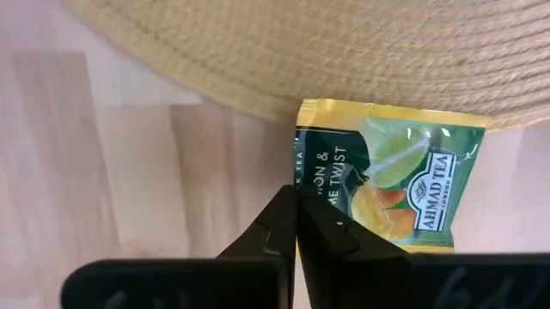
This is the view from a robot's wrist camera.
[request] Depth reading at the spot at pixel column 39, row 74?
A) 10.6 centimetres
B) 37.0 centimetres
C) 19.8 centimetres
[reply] A) 10.6 centimetres
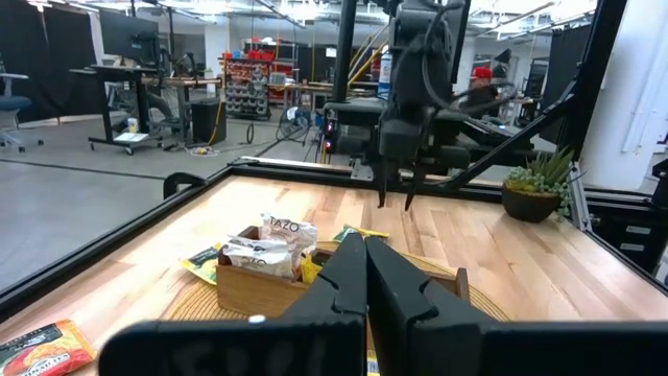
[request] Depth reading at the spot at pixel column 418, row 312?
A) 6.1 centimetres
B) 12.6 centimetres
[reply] A) 6.1 centimetres
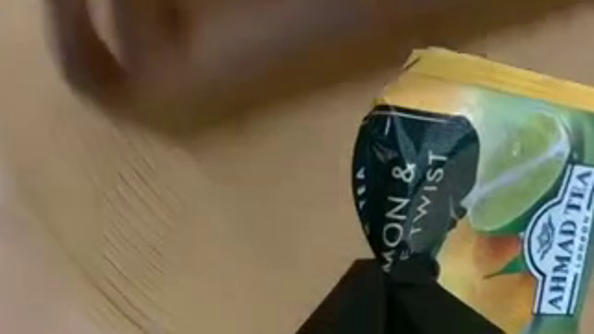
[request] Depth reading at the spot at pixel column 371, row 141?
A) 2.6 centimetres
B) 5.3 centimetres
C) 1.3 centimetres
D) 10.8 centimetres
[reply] D) 10.8 centimetres
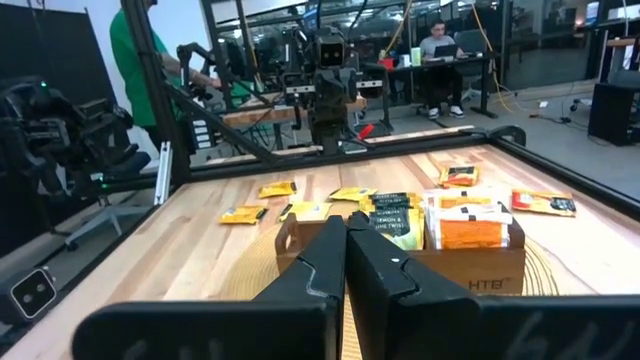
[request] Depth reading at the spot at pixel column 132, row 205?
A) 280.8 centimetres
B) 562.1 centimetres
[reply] A) 280.8 centimetres
